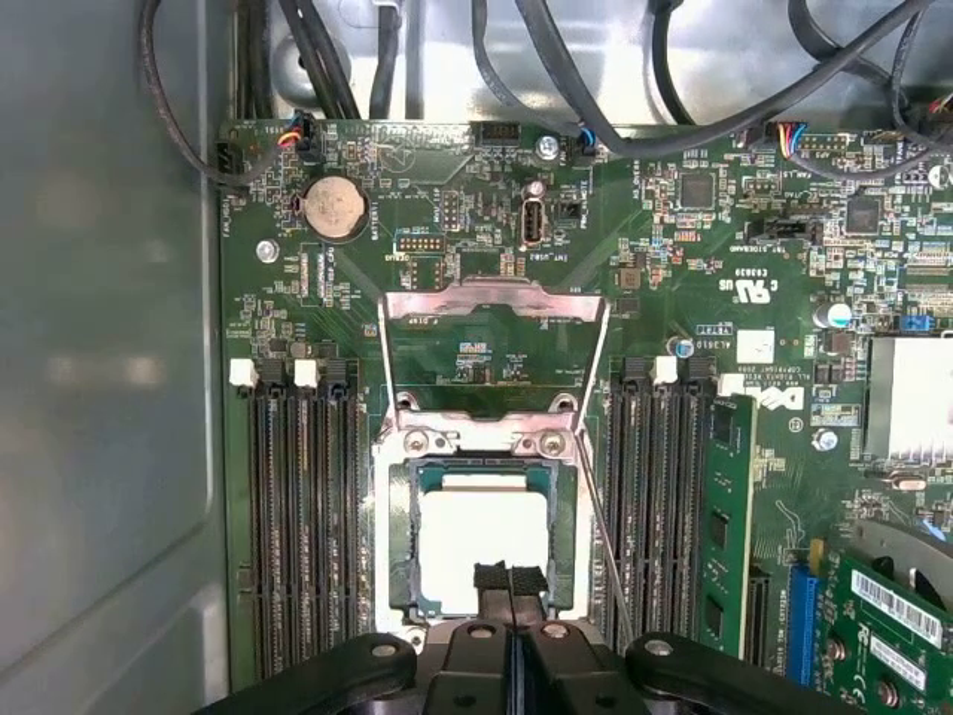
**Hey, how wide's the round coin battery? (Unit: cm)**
2.0

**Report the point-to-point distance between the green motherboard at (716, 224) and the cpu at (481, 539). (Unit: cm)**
13.5

